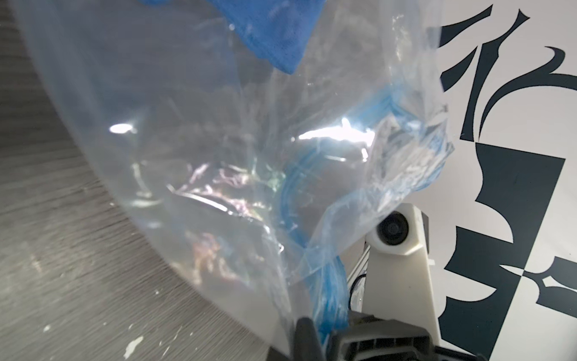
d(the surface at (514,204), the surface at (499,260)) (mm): 110
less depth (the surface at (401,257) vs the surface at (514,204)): surface at (401,257)
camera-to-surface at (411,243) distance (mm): 179
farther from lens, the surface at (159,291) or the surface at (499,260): surface at (499,260)
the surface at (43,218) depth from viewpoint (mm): 106
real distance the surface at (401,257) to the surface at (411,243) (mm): 12
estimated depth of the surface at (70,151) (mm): 108
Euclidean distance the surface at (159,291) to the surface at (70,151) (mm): 87
